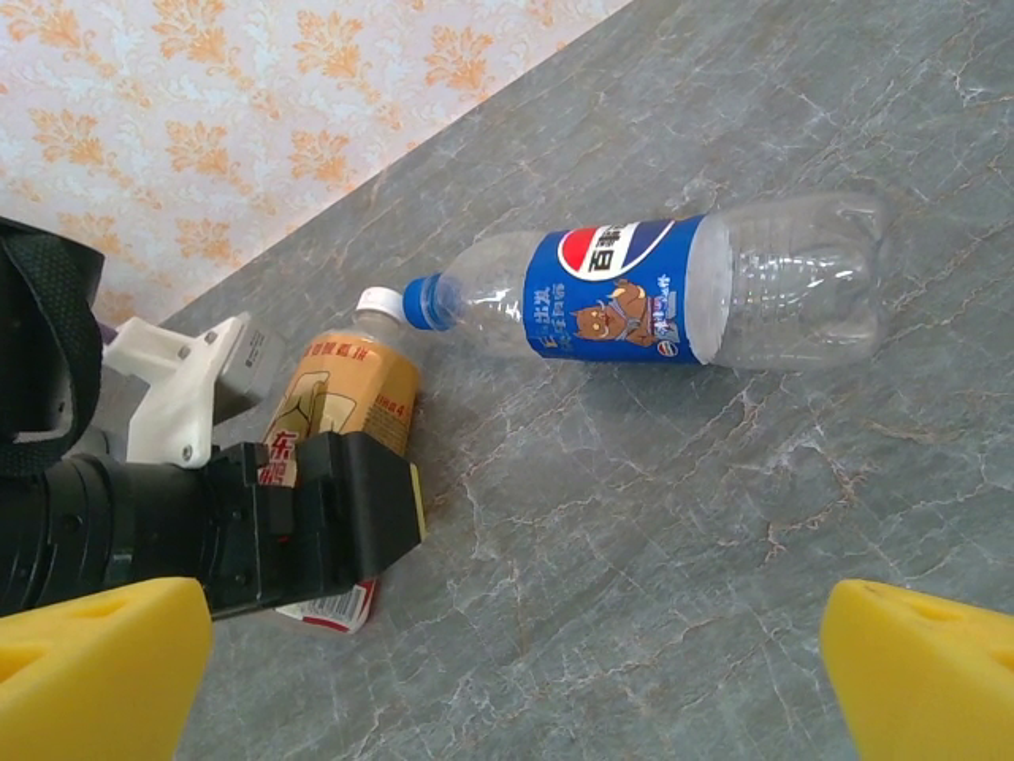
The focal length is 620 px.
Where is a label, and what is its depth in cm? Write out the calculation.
Location: (604, 286)
Edges: (610, 361), (614, 226)
Apparent size = √((614 − 610)² + (361 − 226)²) = 135 px
Real size ≈ 5.7 cm
Distance = focal length × real size ÷ apparent size = 620 × 5.7 ÷ 135 = 26.2 cm
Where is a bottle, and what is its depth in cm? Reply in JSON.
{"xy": [754, 286], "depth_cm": 21.9}
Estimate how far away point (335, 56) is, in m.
0.46
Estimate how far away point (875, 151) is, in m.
0.28
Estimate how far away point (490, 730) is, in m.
0.24
